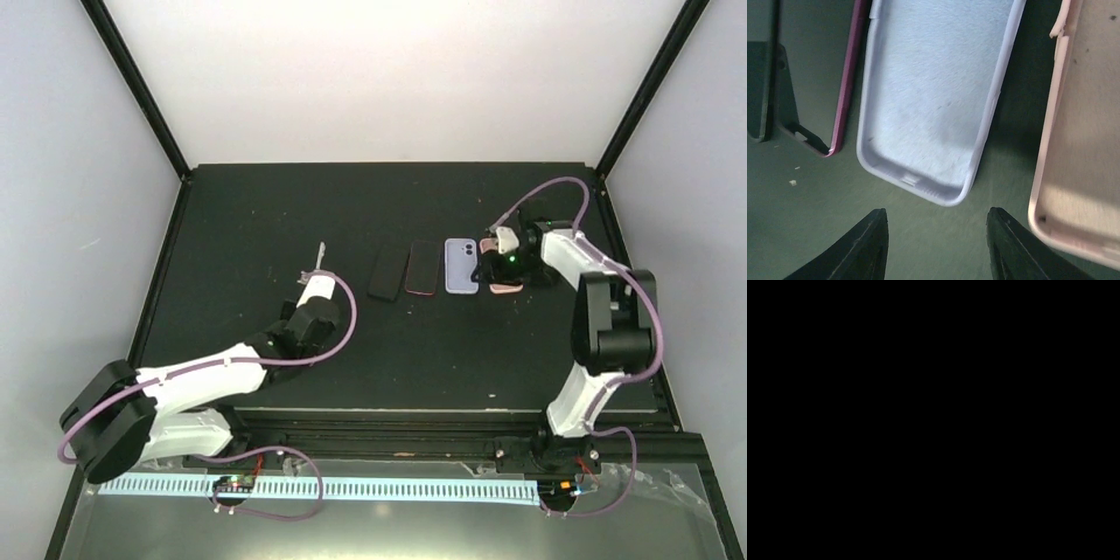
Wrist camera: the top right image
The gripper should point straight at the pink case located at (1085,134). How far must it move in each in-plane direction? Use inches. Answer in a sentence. The move is 2.5 in to the right and 1.2 in up.
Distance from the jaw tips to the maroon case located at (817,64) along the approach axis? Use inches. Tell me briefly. 3.5 in or so.
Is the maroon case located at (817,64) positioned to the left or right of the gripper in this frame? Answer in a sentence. Pretty sure it's left.
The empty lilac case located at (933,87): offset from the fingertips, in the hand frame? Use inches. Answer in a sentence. I'd say 0.1 in to the left, 1.7 in up and 2.1 in forward.
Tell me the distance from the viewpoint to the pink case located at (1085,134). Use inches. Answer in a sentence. I'd estimate 3.9 in.
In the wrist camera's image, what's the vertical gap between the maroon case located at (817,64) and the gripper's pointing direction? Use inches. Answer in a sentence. You need 2.0 in up.
